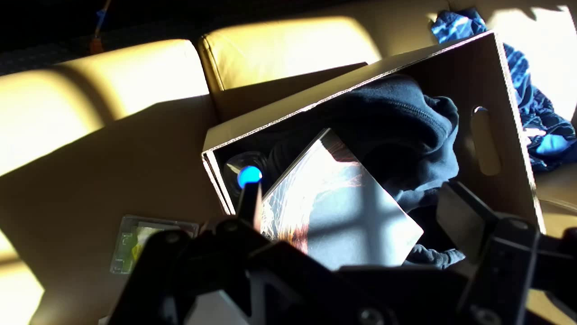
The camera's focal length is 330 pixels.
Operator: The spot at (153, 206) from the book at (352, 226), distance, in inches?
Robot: 14
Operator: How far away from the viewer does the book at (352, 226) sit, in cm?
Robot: 43
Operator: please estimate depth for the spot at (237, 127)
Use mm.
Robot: 442
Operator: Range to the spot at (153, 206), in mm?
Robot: 579
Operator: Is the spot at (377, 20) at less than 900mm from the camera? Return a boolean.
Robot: True
